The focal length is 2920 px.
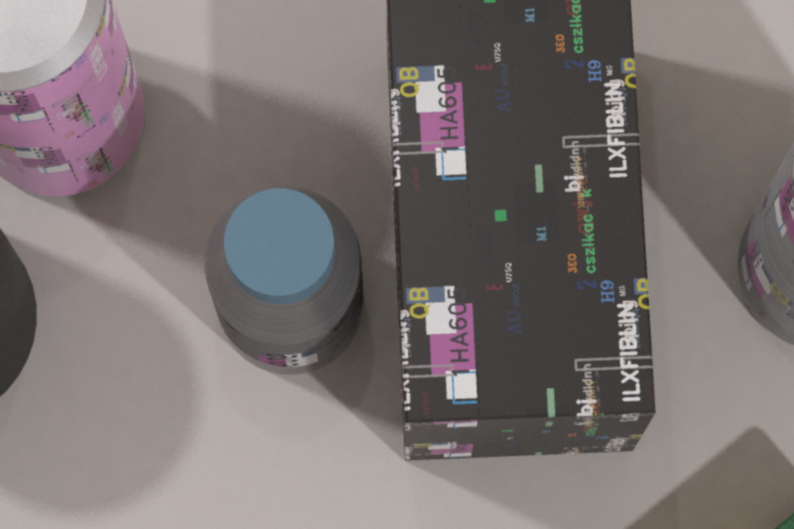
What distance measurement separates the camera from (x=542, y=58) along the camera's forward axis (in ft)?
2.681

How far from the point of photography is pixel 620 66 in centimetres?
81.7

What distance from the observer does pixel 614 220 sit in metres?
0.808

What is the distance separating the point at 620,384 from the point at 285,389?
0.125 m

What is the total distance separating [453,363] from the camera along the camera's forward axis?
800mm

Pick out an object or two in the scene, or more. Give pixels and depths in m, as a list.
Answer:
- bottle [285, 278]: 0.795 m

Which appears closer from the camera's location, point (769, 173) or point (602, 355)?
point (602, 355)

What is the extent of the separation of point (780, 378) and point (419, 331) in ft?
0.446

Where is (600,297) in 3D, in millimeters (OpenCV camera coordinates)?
(56, 9, 804)

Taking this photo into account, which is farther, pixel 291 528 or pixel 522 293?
pixel 291 528

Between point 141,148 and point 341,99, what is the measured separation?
63 mm

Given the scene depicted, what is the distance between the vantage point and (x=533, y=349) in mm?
801

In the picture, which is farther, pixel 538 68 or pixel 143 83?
pixel 143 83

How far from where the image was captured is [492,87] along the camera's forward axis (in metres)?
0.816

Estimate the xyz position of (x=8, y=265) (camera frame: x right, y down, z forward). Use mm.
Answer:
(-109, 0, 821)

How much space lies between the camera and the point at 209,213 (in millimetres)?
891

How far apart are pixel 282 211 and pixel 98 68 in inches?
2.49

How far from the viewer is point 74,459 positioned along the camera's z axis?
0.876 m
